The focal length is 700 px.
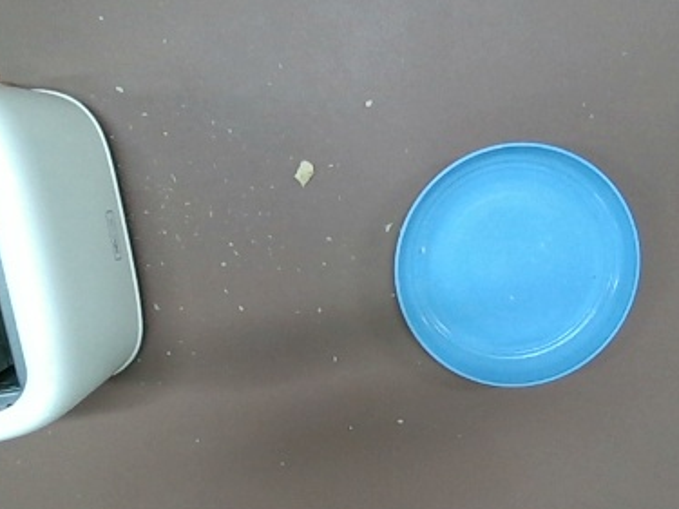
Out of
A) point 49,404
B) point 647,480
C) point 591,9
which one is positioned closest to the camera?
point 49,404

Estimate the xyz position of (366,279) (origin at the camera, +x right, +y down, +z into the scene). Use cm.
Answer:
(2.3, 2.1, 58.3)

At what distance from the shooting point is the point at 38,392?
435 millimetres

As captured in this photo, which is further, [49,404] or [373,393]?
[373,393]

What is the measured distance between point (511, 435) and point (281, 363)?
20.9 cm

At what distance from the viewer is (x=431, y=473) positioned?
606 mm

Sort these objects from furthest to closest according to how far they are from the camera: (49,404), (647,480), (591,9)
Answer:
(647,480), (591,9), (49,404)

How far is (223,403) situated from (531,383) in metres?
0.26

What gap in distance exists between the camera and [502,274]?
0.57 meters

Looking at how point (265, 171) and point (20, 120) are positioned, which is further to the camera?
point (265, 171)

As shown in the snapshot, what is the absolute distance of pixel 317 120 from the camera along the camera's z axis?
565mm

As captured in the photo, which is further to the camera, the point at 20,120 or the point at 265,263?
the point at 265,263

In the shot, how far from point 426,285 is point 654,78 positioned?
0.25m

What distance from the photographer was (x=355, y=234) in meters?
0.58

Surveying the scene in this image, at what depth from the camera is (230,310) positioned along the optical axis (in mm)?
590

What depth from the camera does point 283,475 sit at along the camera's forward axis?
0.61 metres

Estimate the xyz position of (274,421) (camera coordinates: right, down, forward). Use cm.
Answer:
(-5.5, 14.3, 60.3)

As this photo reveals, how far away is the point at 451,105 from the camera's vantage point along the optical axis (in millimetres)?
560

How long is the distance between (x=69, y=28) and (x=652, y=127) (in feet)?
1.53

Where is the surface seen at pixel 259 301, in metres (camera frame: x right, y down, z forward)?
(-0.065, 0.039, 0.588)

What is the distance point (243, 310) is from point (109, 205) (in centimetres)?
13.4

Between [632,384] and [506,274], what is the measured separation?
15.2 cm

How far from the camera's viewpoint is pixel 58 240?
1.469ft
